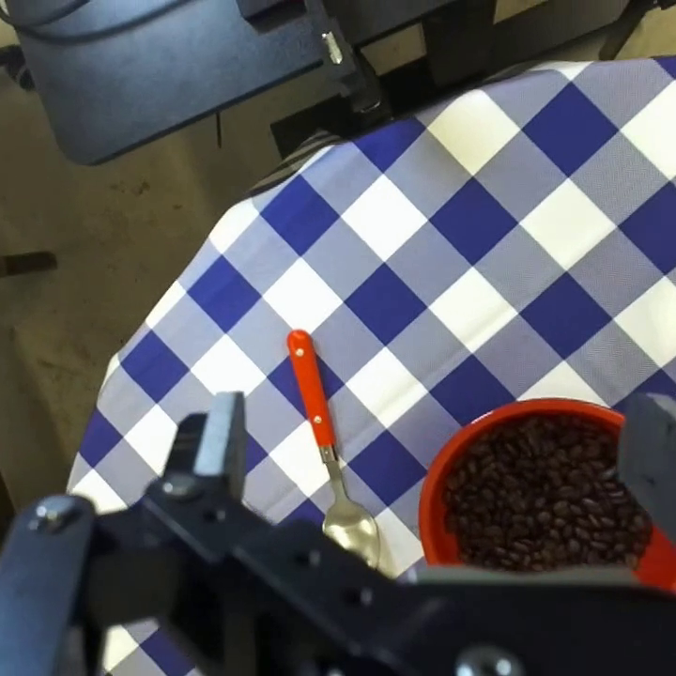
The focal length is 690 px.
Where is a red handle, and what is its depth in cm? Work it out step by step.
Position in the image: (302, 353)
Opposite edges: (296, 331), (325, 445)
Apparent size = sqrt((325 - 296)**2 + (445 - 331)**2) = 118 px
Real size ~ 8.5 cm
Distance from the camera = focal length * real size / apparent size = 690 * 8.5 / 118 = 49.7 cm
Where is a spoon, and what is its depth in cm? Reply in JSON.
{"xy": [348, 524], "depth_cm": 50.0}
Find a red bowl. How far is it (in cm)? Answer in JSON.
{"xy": [665, 569], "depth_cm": 42.5}
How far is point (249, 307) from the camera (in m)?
0.50
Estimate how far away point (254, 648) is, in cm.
9.5
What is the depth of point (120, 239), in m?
1.32
